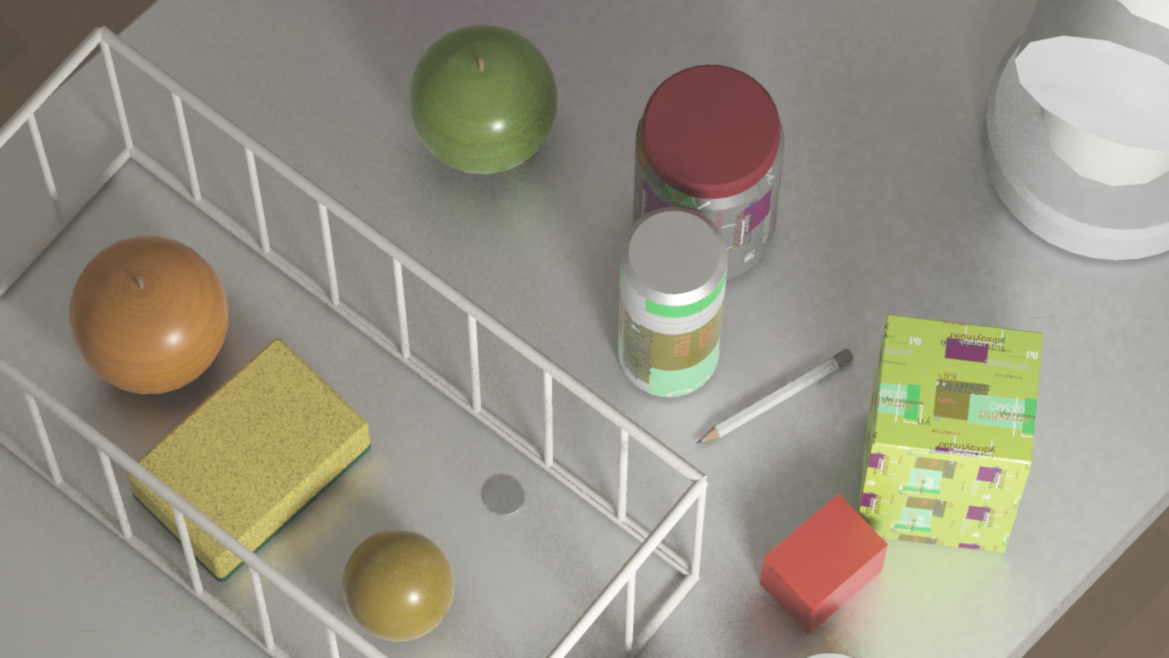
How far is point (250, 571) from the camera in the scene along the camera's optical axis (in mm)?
1948

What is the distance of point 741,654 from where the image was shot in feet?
6.79

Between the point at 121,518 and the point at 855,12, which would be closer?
the point at 121,518

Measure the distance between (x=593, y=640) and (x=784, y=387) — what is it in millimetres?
169

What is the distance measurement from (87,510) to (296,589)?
0.677ft

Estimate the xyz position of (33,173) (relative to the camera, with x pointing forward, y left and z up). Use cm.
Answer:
(217.0, 29.4, 8.3)

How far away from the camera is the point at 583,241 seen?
84.89 inches

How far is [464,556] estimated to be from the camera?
2.09m

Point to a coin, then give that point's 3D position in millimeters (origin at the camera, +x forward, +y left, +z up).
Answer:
(503, 496), at (2100, 42, -86)

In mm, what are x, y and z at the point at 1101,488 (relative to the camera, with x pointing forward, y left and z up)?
(2105, -267, -82)

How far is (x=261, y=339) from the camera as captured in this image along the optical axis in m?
2.13

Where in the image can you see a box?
(949, 432)

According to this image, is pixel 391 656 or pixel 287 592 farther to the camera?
pixel 391 656

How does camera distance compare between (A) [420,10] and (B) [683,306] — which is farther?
(A) [420,10]

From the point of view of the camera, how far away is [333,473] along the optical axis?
2093mm

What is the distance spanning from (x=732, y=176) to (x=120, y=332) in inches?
12.59

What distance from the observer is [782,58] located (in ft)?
7.21

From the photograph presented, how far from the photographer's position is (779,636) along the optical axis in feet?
6.81

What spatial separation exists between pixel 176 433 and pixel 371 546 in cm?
12.3
